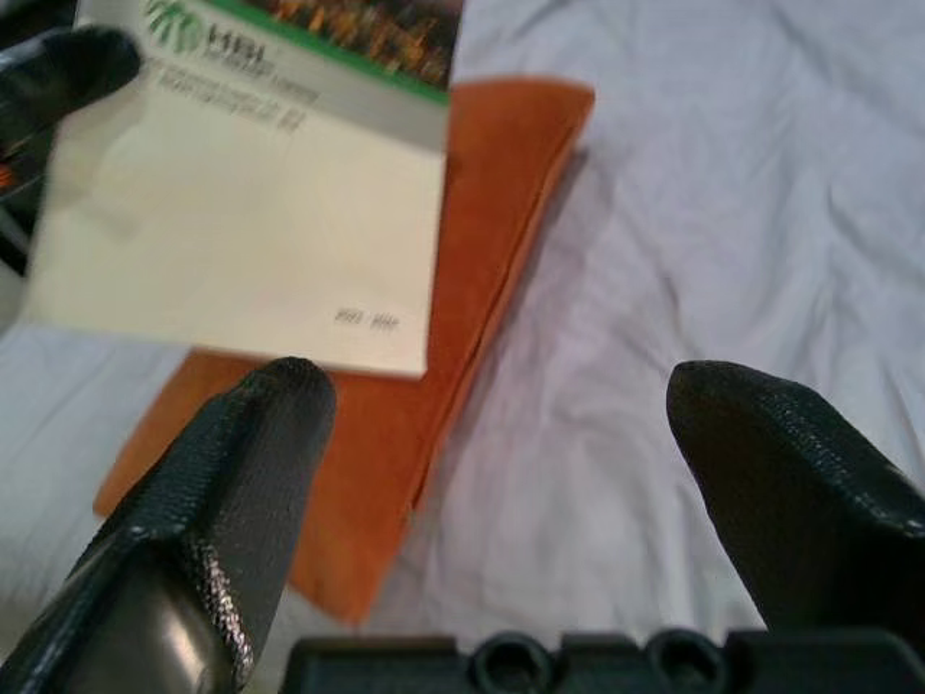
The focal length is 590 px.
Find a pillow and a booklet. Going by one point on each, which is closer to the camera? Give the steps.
Pillow: at (515, 129), depth ≈ 48.6 cm
Booklet: at (242, 203), depth ≈ 29.6 cm
Comparison: 29.6 < 48.6
Closer to the camera: booklet
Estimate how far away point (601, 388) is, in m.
0.399
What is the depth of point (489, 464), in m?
0.390
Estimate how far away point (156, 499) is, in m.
0.062
